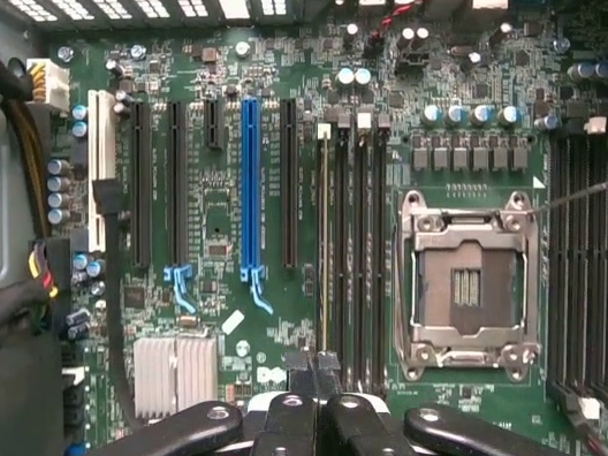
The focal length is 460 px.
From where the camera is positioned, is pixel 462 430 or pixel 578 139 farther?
pixel 578 139

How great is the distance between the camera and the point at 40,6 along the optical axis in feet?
0.71

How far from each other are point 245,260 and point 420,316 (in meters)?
0.10

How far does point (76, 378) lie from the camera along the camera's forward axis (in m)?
0.25

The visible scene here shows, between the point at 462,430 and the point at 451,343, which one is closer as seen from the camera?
the point at 462,430

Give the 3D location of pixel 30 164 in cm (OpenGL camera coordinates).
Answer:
(-14.8, 3.4, -23.5)

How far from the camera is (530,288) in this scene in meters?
0.25

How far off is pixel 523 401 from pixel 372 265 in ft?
0.37

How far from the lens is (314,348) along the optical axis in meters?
0.25

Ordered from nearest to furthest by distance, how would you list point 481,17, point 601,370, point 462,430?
point 462,430
point 481,17
point 601,370

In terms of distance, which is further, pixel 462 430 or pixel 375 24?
pixel 375 24

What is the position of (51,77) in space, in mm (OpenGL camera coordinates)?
(-132, 79, -228)

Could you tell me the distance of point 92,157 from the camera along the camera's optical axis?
0.23 m

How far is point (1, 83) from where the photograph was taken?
187 mm

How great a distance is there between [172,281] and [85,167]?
0.266 ft

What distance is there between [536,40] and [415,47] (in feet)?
0.21

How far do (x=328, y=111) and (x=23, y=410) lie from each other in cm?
20.6

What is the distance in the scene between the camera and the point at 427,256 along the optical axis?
24.8 cm

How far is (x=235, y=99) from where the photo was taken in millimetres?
248

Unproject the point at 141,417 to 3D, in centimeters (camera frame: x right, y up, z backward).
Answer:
(-9.1, -10.6, -24.8)

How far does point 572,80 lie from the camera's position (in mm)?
247

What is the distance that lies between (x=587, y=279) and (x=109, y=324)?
0.858ft

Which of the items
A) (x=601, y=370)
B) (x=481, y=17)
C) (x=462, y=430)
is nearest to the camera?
(x=462, y=430)
